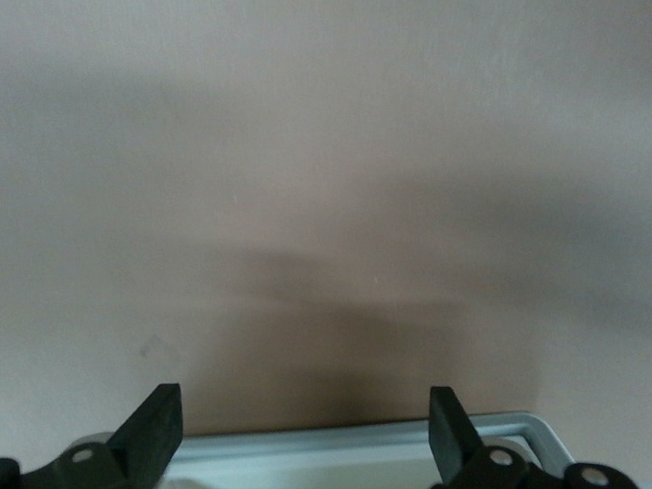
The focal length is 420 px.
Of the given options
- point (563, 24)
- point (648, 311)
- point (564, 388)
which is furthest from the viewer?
point (564, 388)

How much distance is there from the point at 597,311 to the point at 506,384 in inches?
3.02

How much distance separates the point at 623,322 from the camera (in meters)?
0.272

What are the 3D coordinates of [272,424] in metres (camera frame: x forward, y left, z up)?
(0.303, 0.039, -0.131)

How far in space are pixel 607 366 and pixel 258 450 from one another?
0.818 feet

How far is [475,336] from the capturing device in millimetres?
276

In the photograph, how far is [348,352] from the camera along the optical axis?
28.0cm

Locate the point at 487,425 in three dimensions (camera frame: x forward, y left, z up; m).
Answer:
(0.288, -0.112, -0.126)

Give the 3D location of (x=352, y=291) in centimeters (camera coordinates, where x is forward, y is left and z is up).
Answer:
(26.4, -1.7, -3.0)

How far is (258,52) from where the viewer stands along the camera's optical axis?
215mm

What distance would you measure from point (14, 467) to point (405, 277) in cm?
20.4

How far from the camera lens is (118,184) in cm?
24.0

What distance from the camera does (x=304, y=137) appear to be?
230 mm

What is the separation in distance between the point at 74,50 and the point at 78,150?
0.051 meters

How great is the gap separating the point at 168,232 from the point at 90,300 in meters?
0.073

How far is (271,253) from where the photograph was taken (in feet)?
0.836

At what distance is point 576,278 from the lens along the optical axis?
0.853ft

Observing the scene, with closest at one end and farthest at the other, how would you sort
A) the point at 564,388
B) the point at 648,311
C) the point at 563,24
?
the point at 563,24, the point at 648,311, the point at 564,388

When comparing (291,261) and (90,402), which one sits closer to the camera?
(291,261)

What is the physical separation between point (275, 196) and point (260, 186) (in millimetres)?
10

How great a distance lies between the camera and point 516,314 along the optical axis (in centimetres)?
27.0

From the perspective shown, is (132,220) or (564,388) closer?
(132,220)

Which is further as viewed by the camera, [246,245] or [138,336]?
[138,336]
